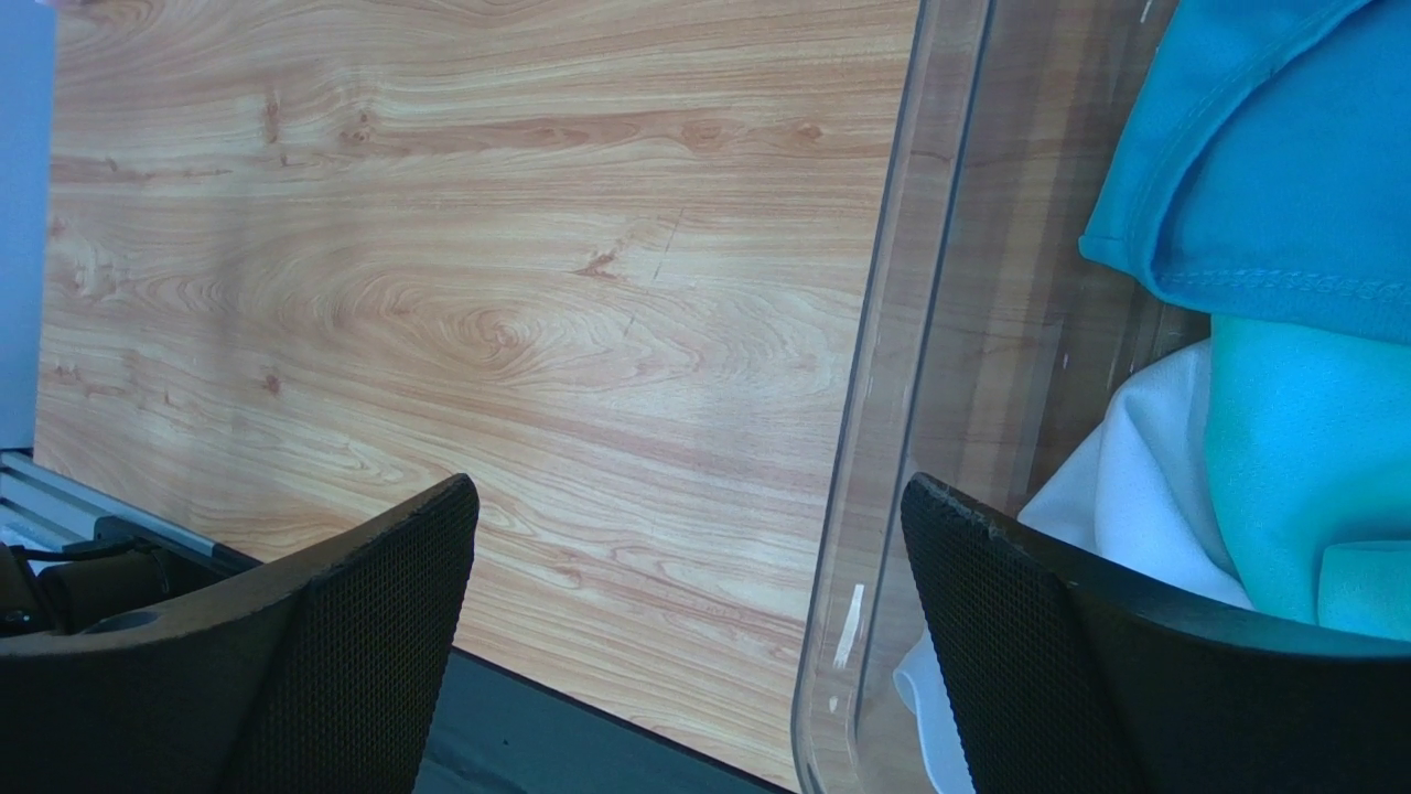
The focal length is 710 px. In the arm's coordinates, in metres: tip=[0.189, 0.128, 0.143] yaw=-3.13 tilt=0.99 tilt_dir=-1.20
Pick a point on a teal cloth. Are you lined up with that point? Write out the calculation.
Teal cloth: pixel (1310, 387)
Spot straight below the gripper: (865, 444)
Error right in the image ≈ 0.120 m
Error up in the image ≈ 0.019 m
Image right, in the arm's axes = (cos(yaw), sin(yaw)) = (cos(-3.13), sin(-3.13)) = (-1.000, -0.012)
Image up, in the arm's axes = (-sin(yaw), cos(yaw)) = (0.012, -1.000)
Move = error right × image right + error up × image up = 0.120 × (-1.000, -0.012) + 0.019 × (0.012, -1.000) = (-0.120, -0.020) m
Goal = tip + move = (0.189, 0.128) + (-0.120, -0.020) = (0.069, 0.108) m
Distance to move = √((-0.120)² + (-0.020)²) = 0.122 m
Lined up (within 0.02 m)? 0.122 ≥ 0.02, so no
